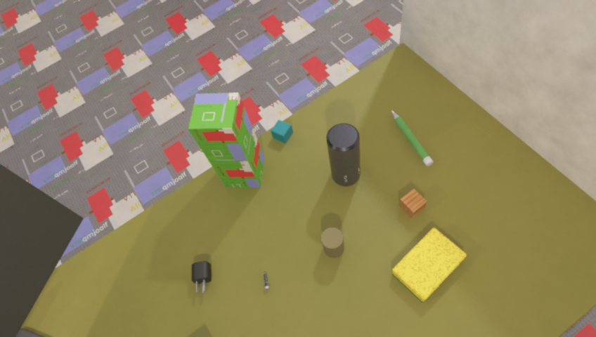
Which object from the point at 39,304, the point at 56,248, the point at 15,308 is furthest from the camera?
the point at 39,304

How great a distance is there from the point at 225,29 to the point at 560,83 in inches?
66.57

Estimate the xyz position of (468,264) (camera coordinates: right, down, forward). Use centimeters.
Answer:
(27.4, 15.4, 69.4)

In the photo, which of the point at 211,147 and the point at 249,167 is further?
the point at 249,167

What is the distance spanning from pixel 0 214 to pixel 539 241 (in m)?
0.796

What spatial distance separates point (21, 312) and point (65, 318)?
11.1 cm

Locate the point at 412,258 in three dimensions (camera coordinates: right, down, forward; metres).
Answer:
(0.182, 0.142, 0.685)

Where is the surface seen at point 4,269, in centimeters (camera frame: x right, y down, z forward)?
(-40.6, 14.1, 59.7)

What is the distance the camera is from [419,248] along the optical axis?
0.691 meters

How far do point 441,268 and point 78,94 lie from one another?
187.3cm

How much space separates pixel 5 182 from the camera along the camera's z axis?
56.9 cm

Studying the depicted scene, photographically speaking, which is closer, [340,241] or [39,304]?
[340,241]

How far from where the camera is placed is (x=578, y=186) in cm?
72.9

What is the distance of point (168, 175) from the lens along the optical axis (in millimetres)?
1711

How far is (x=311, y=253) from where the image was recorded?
2.420 ft

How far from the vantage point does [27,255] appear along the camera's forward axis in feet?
2.060

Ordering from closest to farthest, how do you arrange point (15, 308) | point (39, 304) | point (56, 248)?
point (15, 308) → point (56, 248) → point (39, 304)

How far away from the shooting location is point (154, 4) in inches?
87.25

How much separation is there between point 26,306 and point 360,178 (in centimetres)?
57.4

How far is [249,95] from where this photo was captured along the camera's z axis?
1850mm

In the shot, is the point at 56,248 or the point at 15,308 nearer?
the point at 15,308

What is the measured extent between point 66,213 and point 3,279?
126 millimetres

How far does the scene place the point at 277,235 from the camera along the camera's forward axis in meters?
0.762
